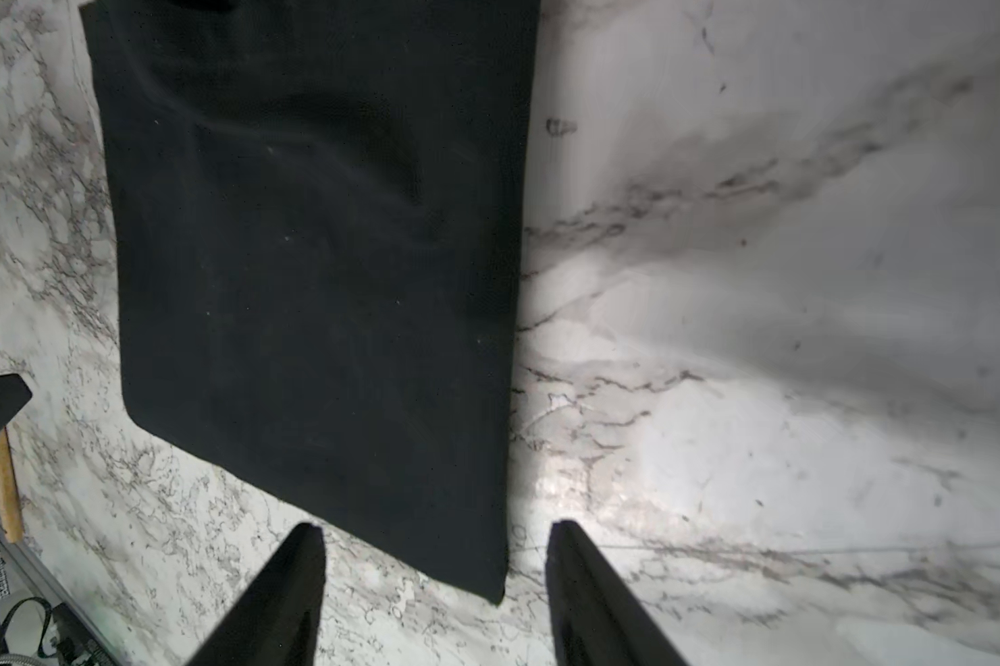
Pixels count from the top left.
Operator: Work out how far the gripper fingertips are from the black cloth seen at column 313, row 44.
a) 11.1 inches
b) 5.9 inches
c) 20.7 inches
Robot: b
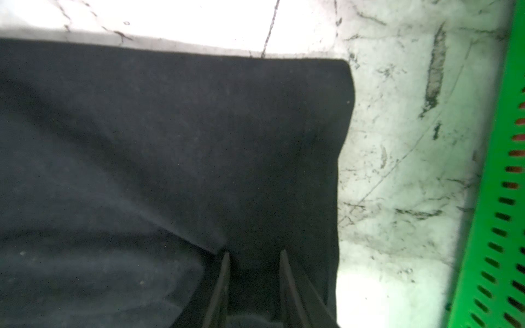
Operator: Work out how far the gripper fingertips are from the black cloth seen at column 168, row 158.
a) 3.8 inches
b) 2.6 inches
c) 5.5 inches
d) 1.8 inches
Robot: b
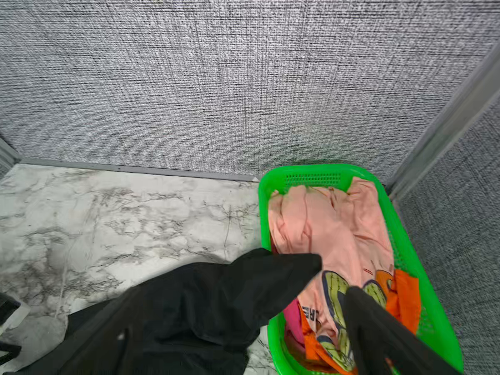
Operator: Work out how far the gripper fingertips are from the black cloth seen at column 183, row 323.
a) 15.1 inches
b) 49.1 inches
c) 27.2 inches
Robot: a
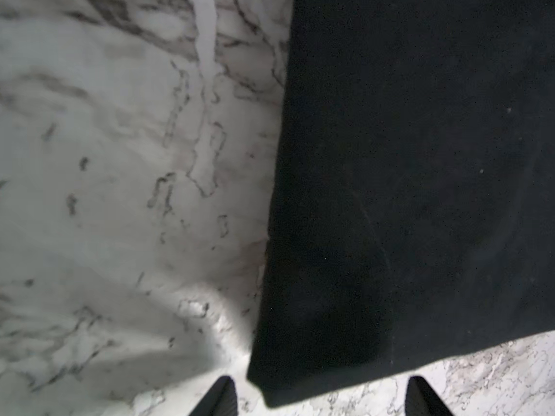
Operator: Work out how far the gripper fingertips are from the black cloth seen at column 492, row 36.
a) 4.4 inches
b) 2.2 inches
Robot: a
